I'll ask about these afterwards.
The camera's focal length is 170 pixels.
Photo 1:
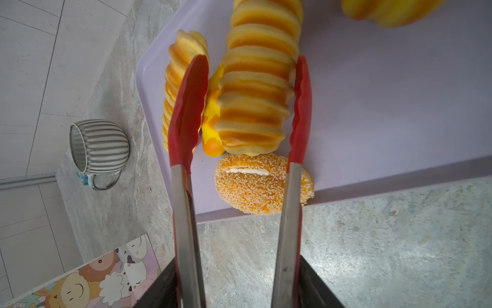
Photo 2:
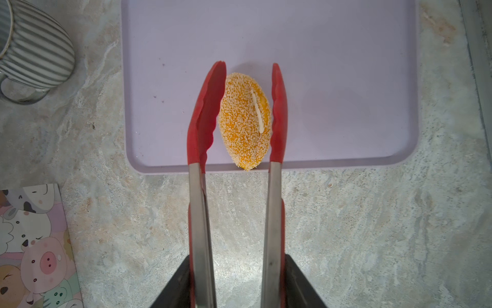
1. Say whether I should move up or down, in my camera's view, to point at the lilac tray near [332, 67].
up
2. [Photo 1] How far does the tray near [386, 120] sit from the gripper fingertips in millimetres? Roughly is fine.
161
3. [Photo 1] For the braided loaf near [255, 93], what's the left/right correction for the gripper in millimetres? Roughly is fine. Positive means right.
16
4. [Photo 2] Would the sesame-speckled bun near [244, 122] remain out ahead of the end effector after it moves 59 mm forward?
yes
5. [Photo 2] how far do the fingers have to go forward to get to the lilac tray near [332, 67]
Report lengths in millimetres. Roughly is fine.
186
